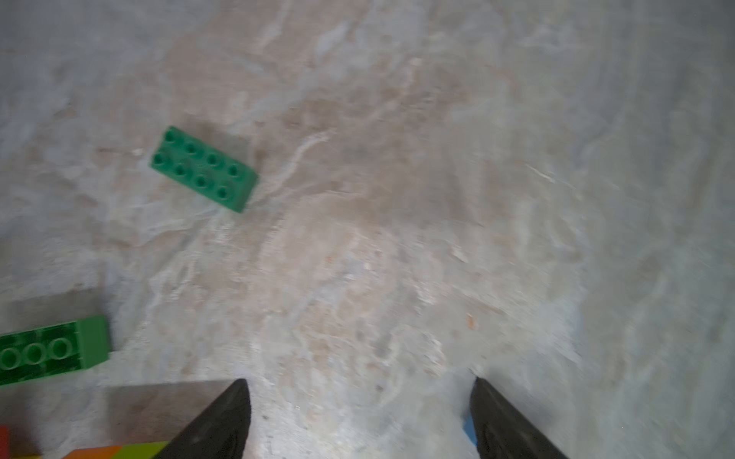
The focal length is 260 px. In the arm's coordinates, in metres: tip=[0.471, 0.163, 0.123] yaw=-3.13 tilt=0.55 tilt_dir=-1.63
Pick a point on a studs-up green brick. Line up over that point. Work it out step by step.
Studs-up green brick: pixel (203, 169)
Where the gripper would land: (352, 323)
Offset right in the picture ≈ -0.107 m
Offset up in the picture ≈ 0.107 m
Picture right, in the arm's axes = (cos(yaw), sin(yaw)) = (cos(-3.13), sin(-3.13)) = (-1.000, -0.012)
Picture up, in the arm's axes = (-sin(yaw), cos(yaw)) = (0.012, -1.000)
Move = offset right × picture right + offset up × picture up = -0.107 × (-1.000, -0.012) + 0.107 × (0.012, -1.000) = (0.108, -0.106) m
Goal = tip + move = (0.471, 0.163) + (0.108, -0.106) = (0.579, 0.057) m
Length of the move = √(0.108² + (-0.106)²) = 0.151 m
Lined up to begin with (within 0.02 m)? 0.151 ≥ 0.02, so no
